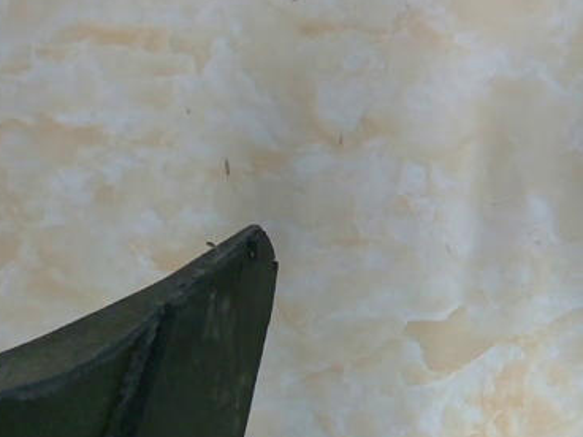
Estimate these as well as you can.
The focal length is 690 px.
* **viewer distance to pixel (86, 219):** 14 in.
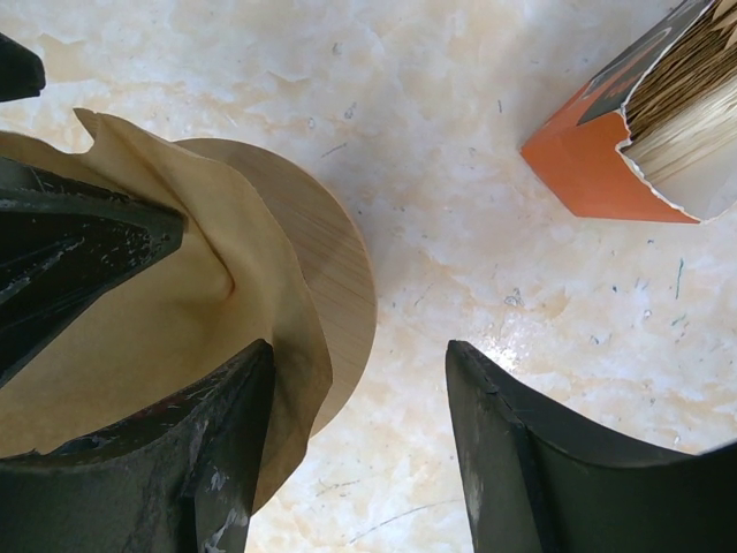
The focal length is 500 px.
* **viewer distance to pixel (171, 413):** 4 in.
